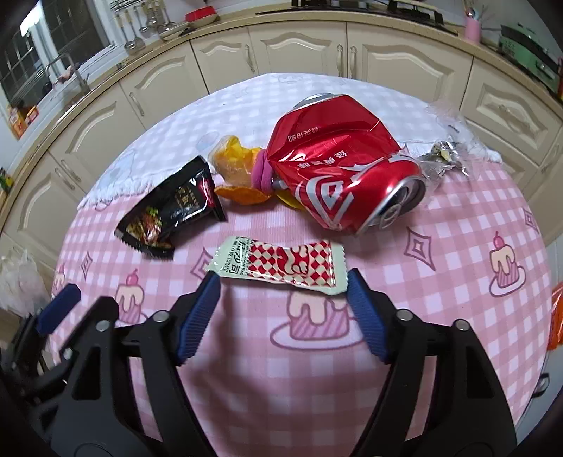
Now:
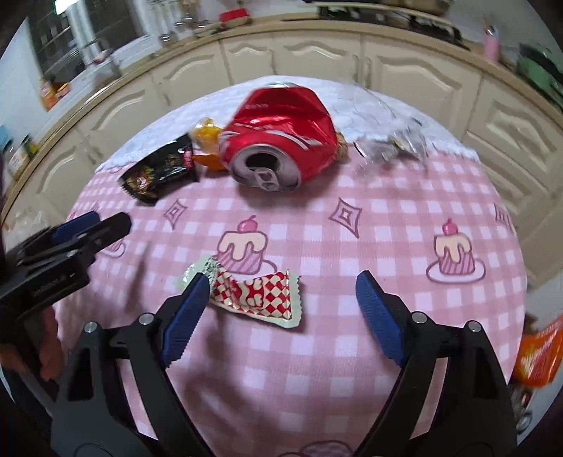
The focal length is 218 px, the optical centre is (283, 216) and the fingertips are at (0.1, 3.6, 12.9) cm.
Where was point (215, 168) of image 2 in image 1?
[249, 202]
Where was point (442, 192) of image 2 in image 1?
[486, 204]
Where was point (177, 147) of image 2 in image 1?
[189, 177]
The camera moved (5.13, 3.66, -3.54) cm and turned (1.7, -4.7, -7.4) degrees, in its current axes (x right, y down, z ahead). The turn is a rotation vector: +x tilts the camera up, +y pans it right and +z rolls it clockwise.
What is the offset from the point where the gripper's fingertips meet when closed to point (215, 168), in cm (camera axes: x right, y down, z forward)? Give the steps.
In image 1: (249, 202)
Lens distortion: small
Without the rotation = (249, 202) rotated by (-1.7, 4.7, 7.4) degrees = (269, 205)
Parallax in x = 269 - 215 = 54 px
Pixels from centre = 269 - 283 = -14 px
Depth = (focal length * move right - pixels from centre * move ahead) / parallax = (218 * 5.13 - (-14) * (-3.54)) / 54 = (1118.34 - 49.56) / 54 = 1068.78 / 54 = 19.8 cm
Right of the camera: about -6.4 cm
Down from the camera: about -4.6 cm
From the fingertips = (right, down, depth) - fingertips = (-6.4, -4.6, 19.8) - (0.1, 3.6, 12.9) = (-6.5, -8.2, 6.9) cm
Would the fingertips close on that exact spot? no
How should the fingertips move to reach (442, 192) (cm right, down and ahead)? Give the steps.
In image 1: (486, 204)
Lens distortion: too large to triangulate
Depth by eye: about 14.7 cm
Right of the camera: about 13.4 cm
Down from the camera: about -2.0 cm
From the fingertips = (right, down, depth) - fingertips = (13.4, -2.0, 14.7) - (0.1, 3.6, 12.9) = (13.3, -5.6, 1.8) cm
Would the fingertips close on that exact spot? no
